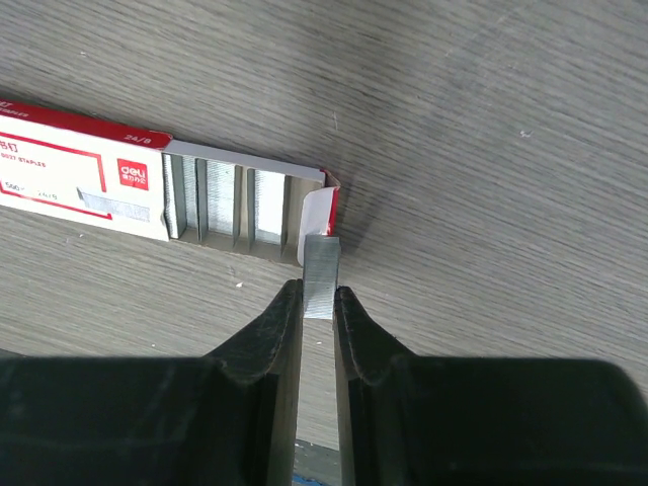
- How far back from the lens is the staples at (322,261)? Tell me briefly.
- 140 mm, roughly.
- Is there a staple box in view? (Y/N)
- Y
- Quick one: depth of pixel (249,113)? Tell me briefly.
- 124 mm from the camera.
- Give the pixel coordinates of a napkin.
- I don't see any napkin in this image.
